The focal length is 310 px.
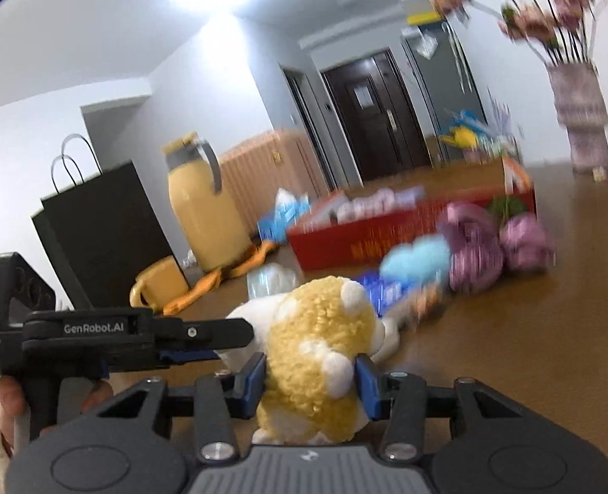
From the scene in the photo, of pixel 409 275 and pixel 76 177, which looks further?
pixel 76 177

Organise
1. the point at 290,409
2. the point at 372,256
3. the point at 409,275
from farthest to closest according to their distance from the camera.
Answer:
the point at 372,256 → the point at 409,275 → the point at 290,409

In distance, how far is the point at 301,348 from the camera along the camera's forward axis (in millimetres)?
126

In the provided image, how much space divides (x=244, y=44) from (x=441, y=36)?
1939mm

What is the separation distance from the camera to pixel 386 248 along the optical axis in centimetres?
37.6

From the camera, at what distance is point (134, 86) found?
2989 mm

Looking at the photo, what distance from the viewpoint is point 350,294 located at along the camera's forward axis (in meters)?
0.139

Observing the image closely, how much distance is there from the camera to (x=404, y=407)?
7.0 cm

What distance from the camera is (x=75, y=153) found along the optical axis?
2.308 m

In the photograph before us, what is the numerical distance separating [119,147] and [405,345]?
14.986ft

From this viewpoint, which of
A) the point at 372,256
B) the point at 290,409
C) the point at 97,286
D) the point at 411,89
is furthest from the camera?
the point at 411,89

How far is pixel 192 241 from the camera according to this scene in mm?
685

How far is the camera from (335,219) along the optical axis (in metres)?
0.541

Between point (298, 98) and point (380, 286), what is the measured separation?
12.918 ft

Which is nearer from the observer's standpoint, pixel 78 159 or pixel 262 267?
pixel 262 267

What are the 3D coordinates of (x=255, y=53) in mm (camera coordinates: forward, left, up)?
(2865, 518, 2101)

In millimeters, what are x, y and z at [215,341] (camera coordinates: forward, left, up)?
(176, 54, -56)

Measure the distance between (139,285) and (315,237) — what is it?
362 millimetres

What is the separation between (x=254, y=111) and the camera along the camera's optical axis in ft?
9.310

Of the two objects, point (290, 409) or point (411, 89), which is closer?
point (290, 409)

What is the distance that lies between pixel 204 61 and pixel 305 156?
113.99 inches

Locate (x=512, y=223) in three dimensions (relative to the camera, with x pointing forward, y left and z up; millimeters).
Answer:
(252, -199, 29)

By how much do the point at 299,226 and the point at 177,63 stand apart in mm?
3524
